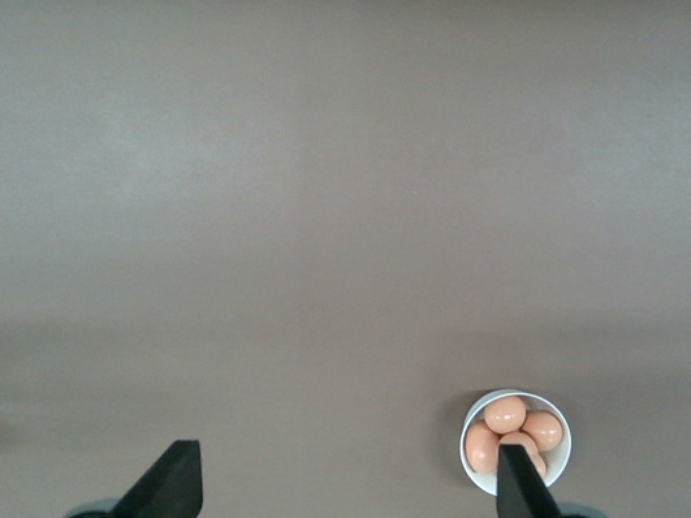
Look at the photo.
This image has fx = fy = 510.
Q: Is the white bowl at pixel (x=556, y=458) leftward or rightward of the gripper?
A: Right
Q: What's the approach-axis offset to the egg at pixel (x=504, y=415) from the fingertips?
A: ~338 mm
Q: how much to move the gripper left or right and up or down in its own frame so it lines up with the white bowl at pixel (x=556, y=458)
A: 192 mm right; 179 mm down
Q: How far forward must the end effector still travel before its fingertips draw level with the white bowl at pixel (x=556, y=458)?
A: ~344 mm
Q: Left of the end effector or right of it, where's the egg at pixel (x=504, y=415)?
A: Right
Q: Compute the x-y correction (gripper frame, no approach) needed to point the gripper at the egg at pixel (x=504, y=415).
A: 134 mm right; 128 mm down
